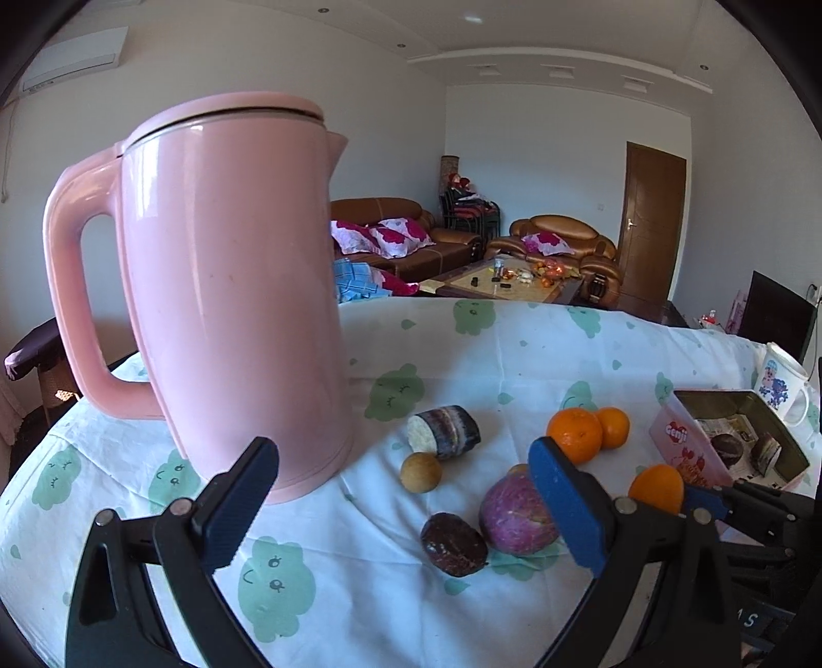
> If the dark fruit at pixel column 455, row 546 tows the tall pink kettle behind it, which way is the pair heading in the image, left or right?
right
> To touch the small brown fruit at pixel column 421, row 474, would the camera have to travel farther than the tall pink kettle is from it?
yes
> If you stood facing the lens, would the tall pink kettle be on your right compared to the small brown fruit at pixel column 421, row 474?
yes
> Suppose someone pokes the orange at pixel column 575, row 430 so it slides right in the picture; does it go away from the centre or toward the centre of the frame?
away from the centre
